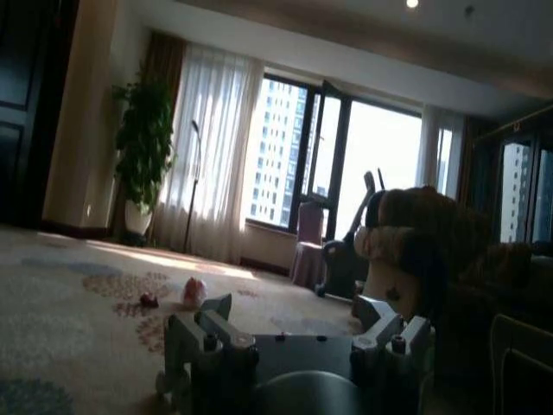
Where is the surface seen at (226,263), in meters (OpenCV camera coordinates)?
(-0.759, 0.563, 4.021)

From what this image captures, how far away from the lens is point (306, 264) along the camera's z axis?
143.96 inches

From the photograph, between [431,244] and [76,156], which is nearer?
[431,244]

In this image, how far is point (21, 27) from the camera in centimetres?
304.7

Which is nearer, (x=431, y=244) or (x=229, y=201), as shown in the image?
(x=431, y=244)

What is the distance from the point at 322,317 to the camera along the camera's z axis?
239.0 centimetres

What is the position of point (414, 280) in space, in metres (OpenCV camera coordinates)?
(0.824, 0.321, 1.713)

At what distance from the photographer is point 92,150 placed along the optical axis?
3.144 metres

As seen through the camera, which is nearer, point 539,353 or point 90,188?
point 539,353

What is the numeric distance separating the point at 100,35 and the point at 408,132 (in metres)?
4.337

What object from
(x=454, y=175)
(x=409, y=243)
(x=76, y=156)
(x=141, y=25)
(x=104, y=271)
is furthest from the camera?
(x=454, y=175)

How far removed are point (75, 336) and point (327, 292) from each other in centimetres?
264.3

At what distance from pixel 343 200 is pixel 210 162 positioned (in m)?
2.088

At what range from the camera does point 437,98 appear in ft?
12.871

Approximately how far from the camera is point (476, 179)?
4.041 meters

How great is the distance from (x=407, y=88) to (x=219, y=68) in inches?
107.18

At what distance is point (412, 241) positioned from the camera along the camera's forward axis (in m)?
1.656

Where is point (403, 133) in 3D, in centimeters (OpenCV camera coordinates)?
(198.6, -92.6, 447.9)

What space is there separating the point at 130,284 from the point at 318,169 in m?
3.052

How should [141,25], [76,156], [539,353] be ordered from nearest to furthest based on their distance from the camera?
1. [539,353]
2. [76,156]
3. [141,25]

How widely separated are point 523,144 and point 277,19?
3.290 metres

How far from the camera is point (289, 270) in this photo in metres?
4.170

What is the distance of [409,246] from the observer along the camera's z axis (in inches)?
64.99
